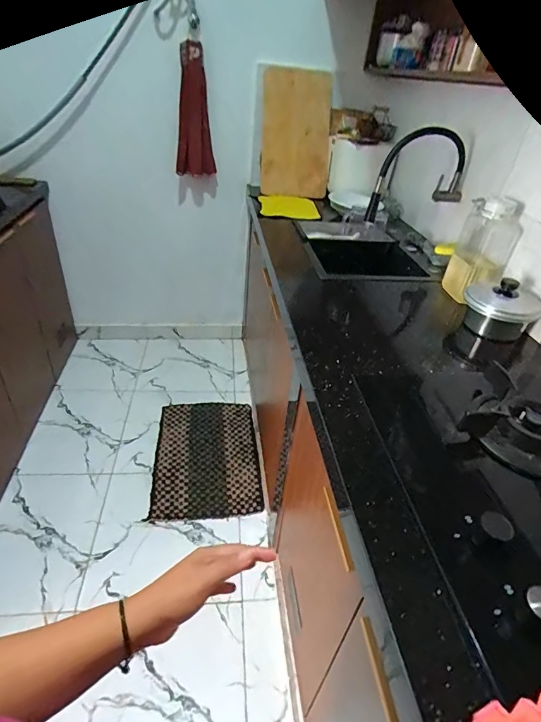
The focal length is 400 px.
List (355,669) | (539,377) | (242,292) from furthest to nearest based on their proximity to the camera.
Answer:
1. (242,292)
2. (355,669)
3. (539,377)

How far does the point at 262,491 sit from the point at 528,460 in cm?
109.4

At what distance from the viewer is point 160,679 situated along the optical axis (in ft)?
3.52

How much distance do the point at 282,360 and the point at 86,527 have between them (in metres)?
1.09

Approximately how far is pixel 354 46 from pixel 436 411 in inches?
53.34

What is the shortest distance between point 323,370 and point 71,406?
1.45 m

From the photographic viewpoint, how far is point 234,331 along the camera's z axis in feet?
7.55

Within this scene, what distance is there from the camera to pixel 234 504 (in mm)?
1525

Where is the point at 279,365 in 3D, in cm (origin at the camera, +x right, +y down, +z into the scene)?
(4.6, 2.4, 198.0)

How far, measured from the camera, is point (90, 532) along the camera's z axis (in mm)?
1363

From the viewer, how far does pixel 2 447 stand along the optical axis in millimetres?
1418

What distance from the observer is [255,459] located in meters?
1.68

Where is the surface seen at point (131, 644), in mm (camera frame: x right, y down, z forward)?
(-125, 255, 358)

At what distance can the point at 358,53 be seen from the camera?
1.49 metres

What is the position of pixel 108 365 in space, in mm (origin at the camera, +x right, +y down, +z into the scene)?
(-830, 24, 2038)

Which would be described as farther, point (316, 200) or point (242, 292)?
point (242, 292)

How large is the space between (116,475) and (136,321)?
3.218ft

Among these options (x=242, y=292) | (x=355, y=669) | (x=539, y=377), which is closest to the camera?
(x=539, y=377)

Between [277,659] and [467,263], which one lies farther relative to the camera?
[277,659]

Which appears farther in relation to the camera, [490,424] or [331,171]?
[331,171]

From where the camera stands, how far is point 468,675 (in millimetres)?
406

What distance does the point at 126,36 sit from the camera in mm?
1262

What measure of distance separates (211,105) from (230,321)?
1037mm
